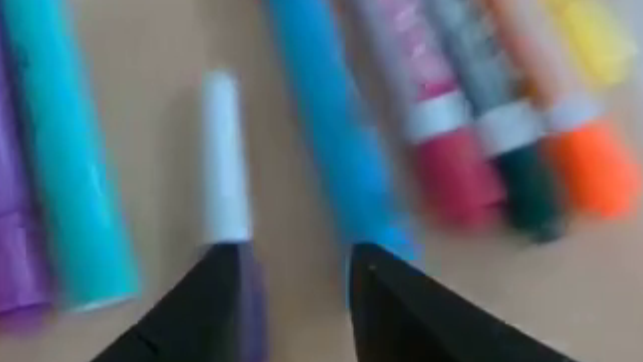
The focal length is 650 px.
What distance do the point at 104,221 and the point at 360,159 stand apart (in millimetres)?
70

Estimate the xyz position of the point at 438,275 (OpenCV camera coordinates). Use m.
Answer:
(0.033, 0.027, 0.191)

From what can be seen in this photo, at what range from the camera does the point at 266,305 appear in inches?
6.95

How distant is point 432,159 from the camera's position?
0.616ft

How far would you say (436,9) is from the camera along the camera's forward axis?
7.80 inches

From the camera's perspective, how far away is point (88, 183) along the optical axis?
15.9cm

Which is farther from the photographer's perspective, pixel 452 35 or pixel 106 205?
pixel 452 35

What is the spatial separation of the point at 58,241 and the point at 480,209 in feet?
0.368

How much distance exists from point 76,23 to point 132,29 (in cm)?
1.6

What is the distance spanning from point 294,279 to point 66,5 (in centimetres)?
10.4

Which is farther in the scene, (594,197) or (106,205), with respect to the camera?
(594,197)

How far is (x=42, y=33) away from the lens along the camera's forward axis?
0.541 ft

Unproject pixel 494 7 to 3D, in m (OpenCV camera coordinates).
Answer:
(0.052, -0.053, 0.203)

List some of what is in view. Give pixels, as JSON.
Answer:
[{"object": "purple cap", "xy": [254, 337]}]

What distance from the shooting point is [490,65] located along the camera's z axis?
0.197 meters

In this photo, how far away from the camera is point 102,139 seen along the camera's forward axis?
17.6 cm

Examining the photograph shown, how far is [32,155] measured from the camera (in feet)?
0.528
